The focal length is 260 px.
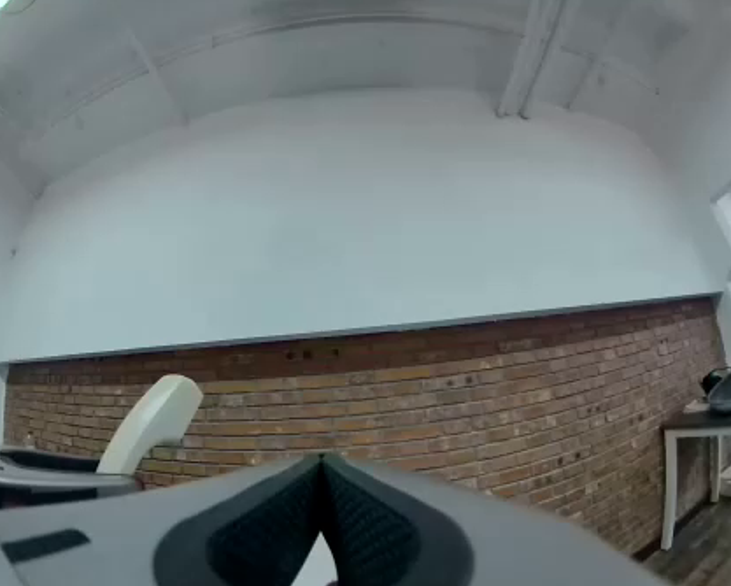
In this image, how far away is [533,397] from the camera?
3.369 ft

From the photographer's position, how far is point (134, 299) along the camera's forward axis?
0.945 metres

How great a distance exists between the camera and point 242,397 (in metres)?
0.968

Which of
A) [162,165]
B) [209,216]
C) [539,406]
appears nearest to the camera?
[539,406]

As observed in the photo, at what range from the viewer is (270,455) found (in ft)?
2.883

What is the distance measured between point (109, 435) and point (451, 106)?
9.155 feet

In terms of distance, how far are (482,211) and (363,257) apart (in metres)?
0.632

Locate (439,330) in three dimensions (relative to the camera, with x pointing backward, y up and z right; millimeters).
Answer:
(-1132, -157, 318)

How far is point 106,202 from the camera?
3.890 feet

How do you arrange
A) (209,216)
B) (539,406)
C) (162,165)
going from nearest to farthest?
(539,406), (209,216), (162,165)

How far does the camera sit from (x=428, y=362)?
107.3 cm

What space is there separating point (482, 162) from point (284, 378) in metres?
1.492

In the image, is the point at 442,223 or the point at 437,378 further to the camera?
the point at 442,223

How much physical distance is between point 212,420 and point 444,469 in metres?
0.971

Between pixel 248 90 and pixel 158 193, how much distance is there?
3.027 feet

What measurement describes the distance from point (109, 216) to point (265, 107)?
3.961ft

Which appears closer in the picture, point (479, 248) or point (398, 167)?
point (479, 248)

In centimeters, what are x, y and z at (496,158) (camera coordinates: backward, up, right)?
(-140.8, 76.1, 75.3)

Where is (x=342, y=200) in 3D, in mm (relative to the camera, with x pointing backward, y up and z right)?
(-1192, 421, -96)

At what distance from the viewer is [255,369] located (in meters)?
1.023

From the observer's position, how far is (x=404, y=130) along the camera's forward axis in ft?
4.724

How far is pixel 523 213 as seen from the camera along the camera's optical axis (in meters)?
1.253

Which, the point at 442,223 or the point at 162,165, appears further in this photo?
the point at 162,165
